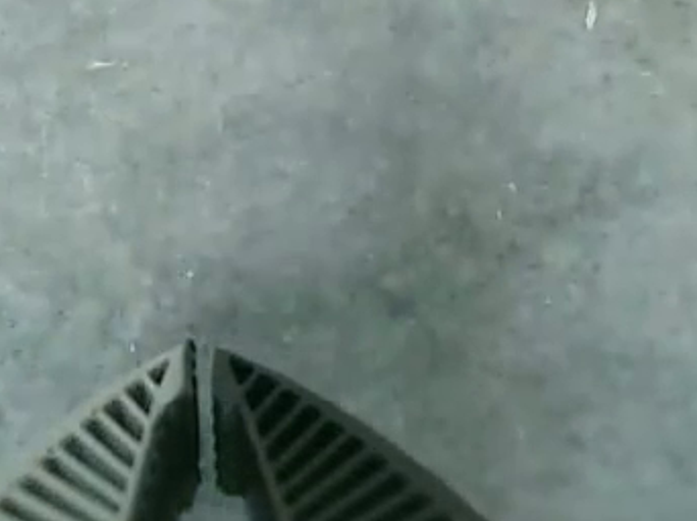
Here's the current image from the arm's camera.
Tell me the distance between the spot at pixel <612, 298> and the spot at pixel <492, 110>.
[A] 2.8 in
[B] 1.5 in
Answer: B
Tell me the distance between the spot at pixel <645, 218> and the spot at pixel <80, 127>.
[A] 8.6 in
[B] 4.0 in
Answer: B
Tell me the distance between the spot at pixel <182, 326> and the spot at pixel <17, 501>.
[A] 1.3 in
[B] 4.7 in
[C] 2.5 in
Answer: C
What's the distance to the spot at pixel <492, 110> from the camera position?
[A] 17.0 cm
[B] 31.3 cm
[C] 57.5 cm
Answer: A
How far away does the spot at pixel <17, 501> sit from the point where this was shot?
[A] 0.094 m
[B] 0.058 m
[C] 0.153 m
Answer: A
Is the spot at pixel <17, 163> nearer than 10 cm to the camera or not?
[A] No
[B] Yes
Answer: A
